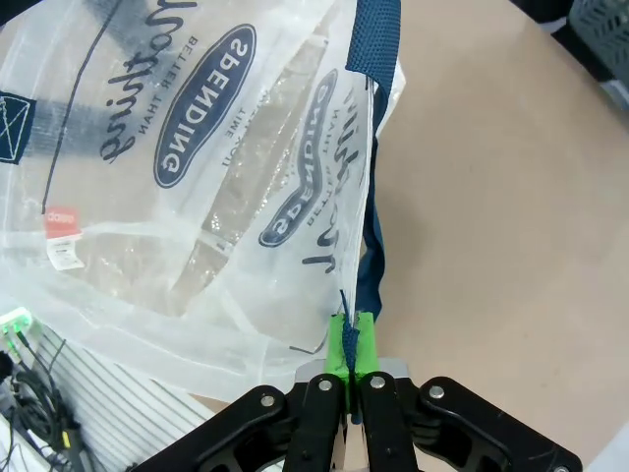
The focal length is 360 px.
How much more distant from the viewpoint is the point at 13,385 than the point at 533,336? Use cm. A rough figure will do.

roughly 30 cm

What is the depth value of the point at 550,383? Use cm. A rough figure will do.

roughly 32 cm

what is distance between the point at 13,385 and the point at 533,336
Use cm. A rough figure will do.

roughly 106 cm

